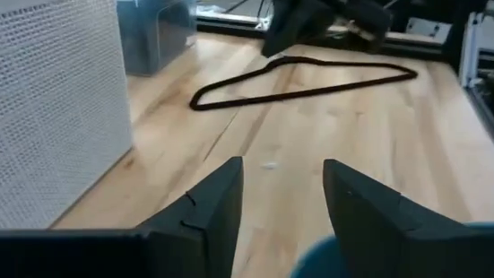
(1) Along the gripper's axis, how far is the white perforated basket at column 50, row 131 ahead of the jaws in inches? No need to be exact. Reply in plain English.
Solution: Estimated 6 inches.
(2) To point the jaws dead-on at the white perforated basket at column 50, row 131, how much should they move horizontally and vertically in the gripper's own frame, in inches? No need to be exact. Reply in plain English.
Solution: The alignment correction needed for the white perforated basket at column 50, row 131 in the end effector's frame is 8 inches left and 2 inches down.
